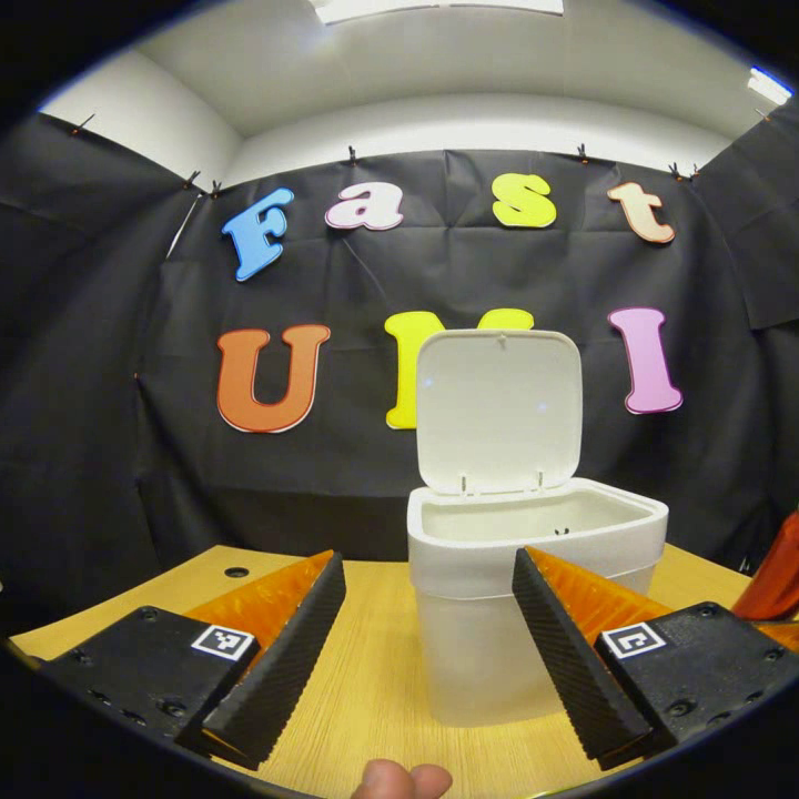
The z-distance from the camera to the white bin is thirty-five centimetres.
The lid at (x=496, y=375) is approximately eighteen centimetres in width.
